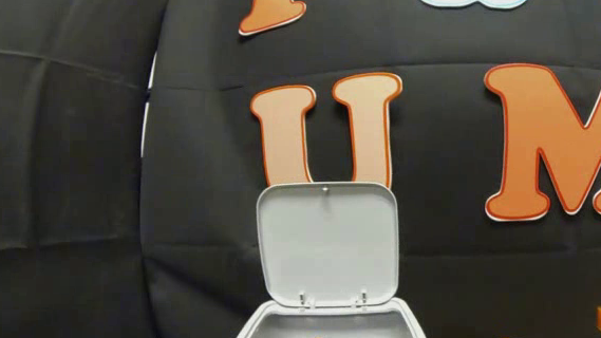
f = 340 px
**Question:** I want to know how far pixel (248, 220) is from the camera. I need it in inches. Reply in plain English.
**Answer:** In camera coordinates, pixel (248, 220) has a depth of 30.7 inches.

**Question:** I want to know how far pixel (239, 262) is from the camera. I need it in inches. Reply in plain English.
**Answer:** In camera coordinates, pixel (239, 262) has a depth of 30.6 inches.

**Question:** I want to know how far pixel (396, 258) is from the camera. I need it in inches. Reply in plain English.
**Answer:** In camera coordinates, pixel (396, 258) has a depth of 18.8 inches.

